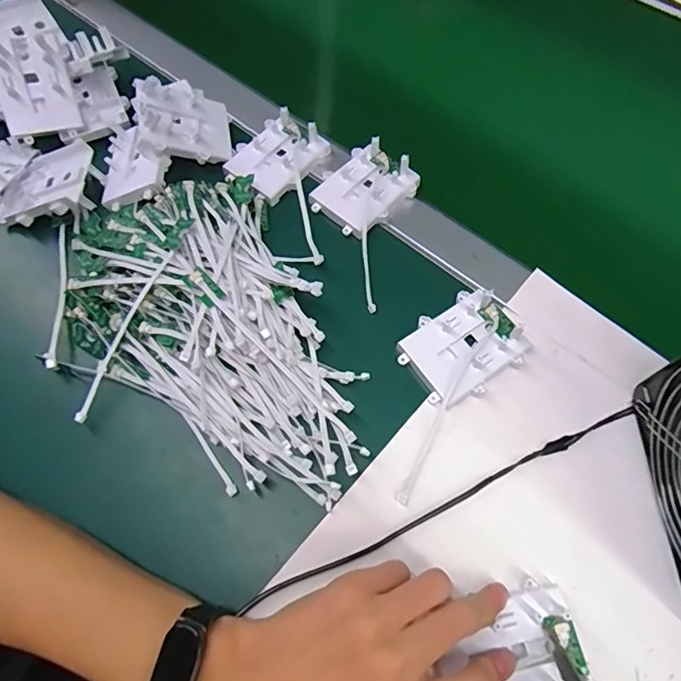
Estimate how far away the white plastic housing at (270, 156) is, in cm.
46.4
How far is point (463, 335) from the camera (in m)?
0.367
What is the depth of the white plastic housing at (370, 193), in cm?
44.7
